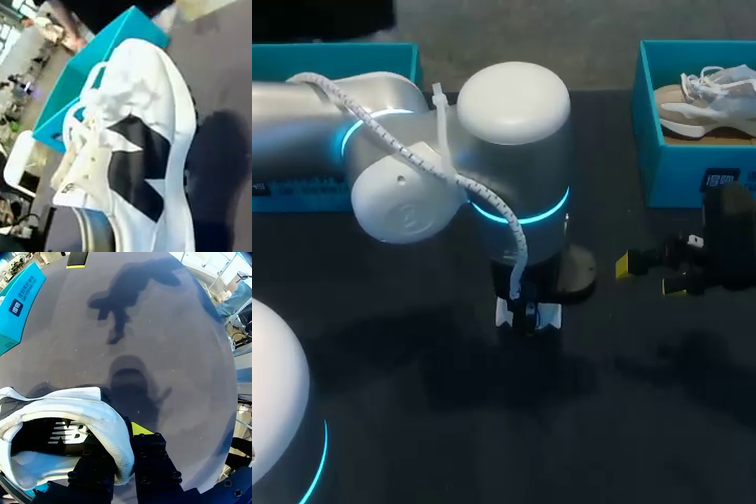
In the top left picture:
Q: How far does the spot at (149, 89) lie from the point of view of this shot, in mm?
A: around 257 mm
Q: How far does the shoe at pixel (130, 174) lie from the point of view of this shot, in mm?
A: around 221 mm
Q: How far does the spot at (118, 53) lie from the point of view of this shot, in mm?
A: around 291 mm
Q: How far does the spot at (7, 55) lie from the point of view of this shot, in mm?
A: around 6684 mm
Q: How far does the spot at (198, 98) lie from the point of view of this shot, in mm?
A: around 450 mm
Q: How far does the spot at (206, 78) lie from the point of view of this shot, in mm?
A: around 469 mm
